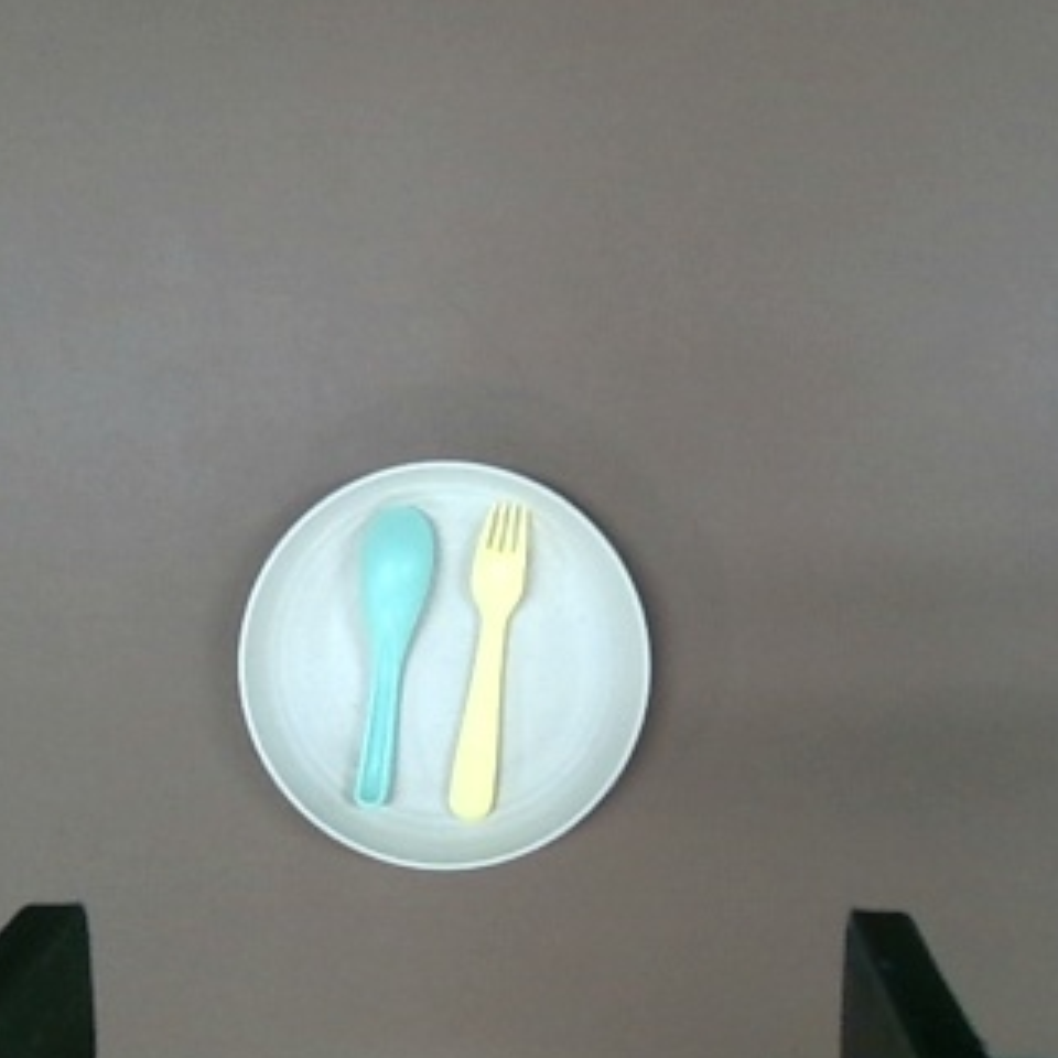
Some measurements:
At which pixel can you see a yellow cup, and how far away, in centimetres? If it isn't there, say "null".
null
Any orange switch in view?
no
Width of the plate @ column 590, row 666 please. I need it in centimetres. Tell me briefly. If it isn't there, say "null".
Roughly 20.3cm.
